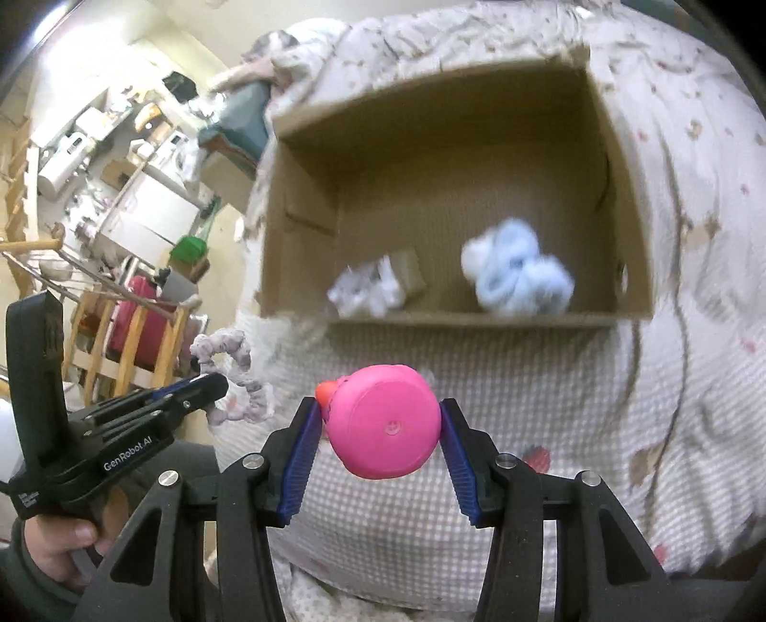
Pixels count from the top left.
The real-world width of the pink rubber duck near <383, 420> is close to 4.1 cm.
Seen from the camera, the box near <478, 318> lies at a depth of 16.3 cm.
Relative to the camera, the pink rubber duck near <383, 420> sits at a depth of 9.6 cm.
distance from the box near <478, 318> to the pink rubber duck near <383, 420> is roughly 9.5 cm
